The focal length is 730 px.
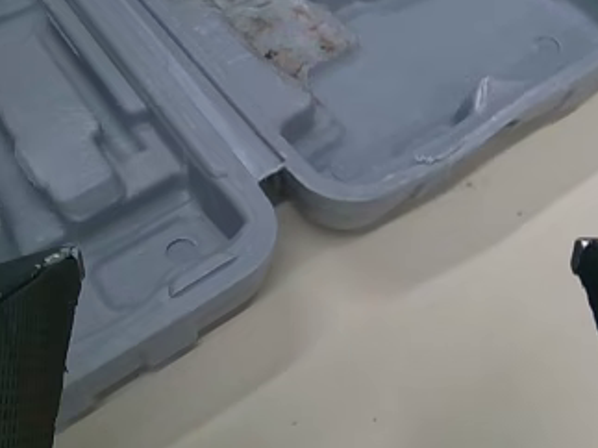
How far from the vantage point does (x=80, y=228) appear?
0.170 meters

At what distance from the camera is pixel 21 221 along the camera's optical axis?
17.0 centimetres

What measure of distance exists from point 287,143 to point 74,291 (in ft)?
0.291

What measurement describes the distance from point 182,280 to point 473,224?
0.076 metres

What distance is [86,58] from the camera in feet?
0.634

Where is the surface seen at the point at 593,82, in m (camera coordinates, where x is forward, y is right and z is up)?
(0.199, 0.079, 0.038)

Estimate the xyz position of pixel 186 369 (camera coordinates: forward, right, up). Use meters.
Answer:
(0.164, -0.025, -0.032)

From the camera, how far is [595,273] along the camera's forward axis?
3.84 inches

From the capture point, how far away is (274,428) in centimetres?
15.7

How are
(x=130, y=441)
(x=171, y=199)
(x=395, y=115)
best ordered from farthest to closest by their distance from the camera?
(x=395, y=115)
(x=171, y=199)
(x=130, y=441)

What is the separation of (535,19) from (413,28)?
0.117ft

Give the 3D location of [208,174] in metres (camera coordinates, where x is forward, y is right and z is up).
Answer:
(0.173, -0.022, 0.012)

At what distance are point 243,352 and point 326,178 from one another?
44mm

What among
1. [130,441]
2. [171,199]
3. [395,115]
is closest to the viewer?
[130,441]

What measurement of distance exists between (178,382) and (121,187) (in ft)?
0.158

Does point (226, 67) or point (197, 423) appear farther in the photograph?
point (226, 67)

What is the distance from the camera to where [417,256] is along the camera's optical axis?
180mm

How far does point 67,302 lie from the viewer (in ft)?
0.313

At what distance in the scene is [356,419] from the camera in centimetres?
15.8

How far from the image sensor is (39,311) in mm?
85

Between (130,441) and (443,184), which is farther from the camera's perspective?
(443,184)

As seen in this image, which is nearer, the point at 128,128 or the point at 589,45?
the point at 128,128

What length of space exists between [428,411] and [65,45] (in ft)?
0.441
